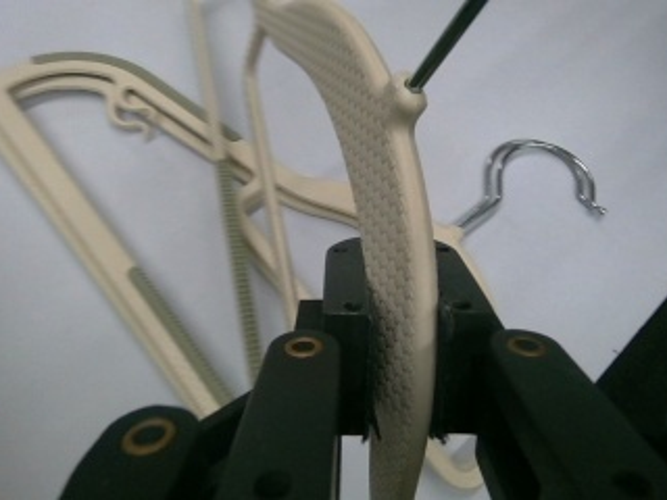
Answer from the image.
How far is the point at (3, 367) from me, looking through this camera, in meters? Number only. 0.187
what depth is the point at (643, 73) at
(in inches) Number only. 9.8
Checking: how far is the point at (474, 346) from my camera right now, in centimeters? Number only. 7.6
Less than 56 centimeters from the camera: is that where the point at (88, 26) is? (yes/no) Yes.
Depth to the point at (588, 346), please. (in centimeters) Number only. 19.0
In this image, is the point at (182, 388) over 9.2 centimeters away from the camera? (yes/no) Yes.
